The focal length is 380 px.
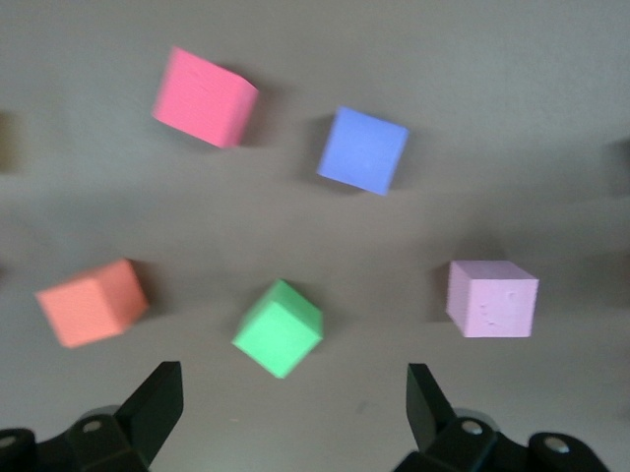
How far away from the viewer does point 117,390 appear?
1.508 feet

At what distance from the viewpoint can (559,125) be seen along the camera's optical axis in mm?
375

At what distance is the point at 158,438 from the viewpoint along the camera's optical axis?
131 mm

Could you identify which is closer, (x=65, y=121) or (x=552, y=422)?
(x=65, y=121)

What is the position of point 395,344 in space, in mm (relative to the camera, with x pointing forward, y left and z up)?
(438, -89, -120)

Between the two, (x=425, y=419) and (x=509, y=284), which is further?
(x=509, y=284)

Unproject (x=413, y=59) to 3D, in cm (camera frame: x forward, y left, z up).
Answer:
(36.2, -9.1, 17.3)

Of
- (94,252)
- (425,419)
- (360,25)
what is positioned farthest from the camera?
(94,252)

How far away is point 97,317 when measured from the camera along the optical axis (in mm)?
365

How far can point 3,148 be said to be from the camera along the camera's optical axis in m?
0.389

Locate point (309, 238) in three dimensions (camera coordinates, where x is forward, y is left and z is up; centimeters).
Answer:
(40.8, 0.9, 0.2)

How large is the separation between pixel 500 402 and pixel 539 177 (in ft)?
0.879

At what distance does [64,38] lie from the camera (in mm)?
362

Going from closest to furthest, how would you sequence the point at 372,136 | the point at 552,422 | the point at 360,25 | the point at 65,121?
the point at 372,136
the point at 360,25
the point at 65,121
the point at 552,422

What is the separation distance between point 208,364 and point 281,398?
9.7 cm

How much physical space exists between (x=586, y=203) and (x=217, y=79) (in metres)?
0.383

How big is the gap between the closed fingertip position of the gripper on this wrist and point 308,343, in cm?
20.6

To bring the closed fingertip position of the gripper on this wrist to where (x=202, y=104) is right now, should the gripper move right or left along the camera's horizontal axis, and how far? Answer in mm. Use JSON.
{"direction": "left", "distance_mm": 86}

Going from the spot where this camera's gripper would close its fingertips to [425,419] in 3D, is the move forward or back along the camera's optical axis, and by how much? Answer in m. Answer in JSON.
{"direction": "back", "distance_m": 0.041}

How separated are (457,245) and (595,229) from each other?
5.74 inches

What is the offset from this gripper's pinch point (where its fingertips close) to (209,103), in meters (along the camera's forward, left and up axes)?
(0.151, 0.080, 0.176)

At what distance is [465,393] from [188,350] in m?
0.331

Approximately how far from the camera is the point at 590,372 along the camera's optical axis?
442mm

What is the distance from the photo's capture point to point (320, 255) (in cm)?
41.3

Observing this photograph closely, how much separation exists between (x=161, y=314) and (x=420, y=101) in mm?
360

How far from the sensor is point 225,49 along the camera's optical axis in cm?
36.2

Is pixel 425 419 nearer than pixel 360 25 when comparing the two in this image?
Yes
